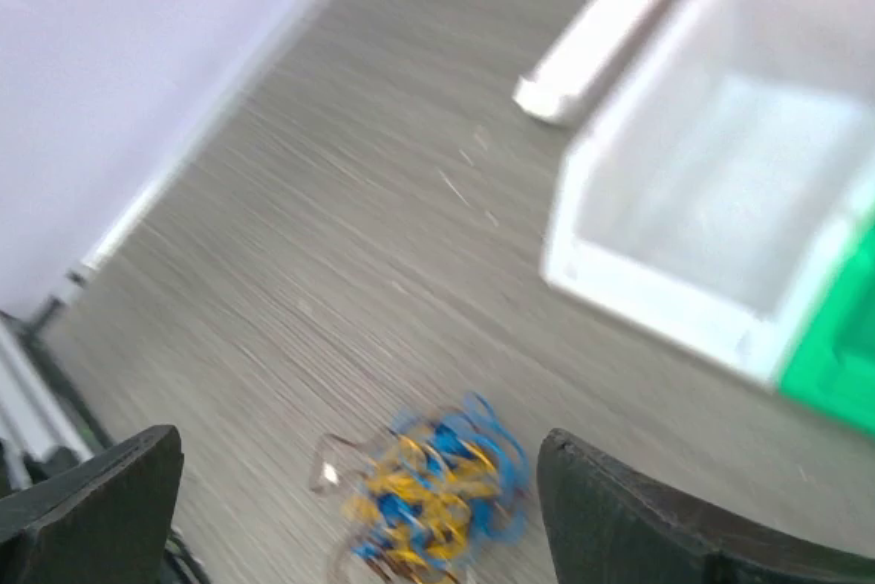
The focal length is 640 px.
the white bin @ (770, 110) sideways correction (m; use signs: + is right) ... 0.227
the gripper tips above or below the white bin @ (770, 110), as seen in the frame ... below
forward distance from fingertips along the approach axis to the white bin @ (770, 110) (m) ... 0.250
